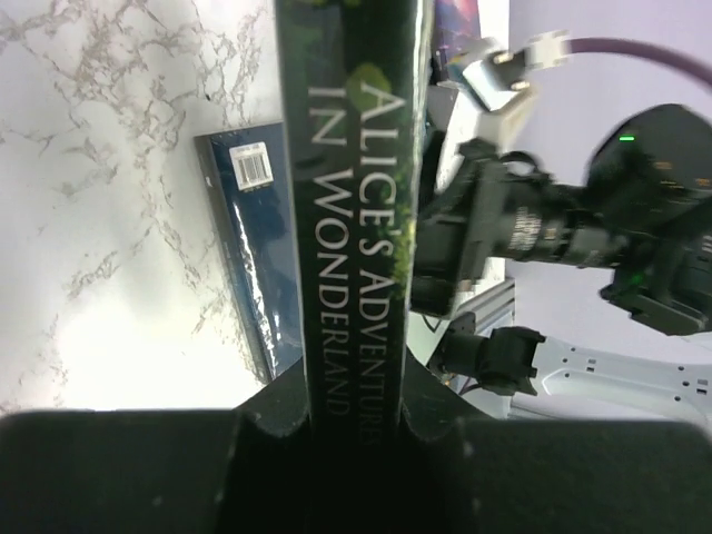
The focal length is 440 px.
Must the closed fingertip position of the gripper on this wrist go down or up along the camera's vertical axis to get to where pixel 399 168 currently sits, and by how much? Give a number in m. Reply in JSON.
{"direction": "up", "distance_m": 0.031}

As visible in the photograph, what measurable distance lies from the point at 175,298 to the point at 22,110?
0.148 metres

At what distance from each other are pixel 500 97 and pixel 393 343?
0.796ft

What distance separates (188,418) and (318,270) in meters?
0.031

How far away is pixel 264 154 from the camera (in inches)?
13.68

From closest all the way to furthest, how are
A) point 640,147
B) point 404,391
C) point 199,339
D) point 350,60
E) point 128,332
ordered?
1. point 350,60
2. point 404,391
3. point 640,147
4. point 128,332
5. point 199,339

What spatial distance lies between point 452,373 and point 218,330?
39.6cm

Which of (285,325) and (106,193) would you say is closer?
(106,193)

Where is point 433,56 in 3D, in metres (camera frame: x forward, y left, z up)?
(0.519, -0.085, 0.255)

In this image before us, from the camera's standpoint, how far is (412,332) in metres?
0.550

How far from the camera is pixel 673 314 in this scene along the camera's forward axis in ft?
0.921

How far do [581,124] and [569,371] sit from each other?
459 millimetres

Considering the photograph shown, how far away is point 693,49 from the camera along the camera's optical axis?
64.9 cm

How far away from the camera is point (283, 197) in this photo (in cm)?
36.3

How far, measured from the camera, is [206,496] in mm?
30

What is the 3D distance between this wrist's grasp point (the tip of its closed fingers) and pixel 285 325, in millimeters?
243

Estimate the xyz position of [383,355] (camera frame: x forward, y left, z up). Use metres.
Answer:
(0.069, -0.003, -0.014)

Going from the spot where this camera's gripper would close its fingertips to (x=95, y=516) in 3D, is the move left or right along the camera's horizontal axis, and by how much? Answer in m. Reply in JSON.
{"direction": "left", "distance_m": 0.017}

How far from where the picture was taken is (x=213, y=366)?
0.356 meters

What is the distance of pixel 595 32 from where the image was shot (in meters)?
0.719

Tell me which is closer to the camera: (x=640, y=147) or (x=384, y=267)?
(x=384, y=267)

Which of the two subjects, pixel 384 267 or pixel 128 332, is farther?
pixel 128 332

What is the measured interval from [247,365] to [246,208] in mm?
140

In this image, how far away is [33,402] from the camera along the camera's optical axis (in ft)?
0.854

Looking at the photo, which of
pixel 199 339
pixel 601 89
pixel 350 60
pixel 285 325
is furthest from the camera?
pixel 601 89

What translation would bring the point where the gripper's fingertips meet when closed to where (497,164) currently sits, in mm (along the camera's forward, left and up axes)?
(97, -79, 78)

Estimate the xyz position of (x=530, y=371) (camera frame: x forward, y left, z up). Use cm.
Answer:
(55.0, -21.3, -12.9)
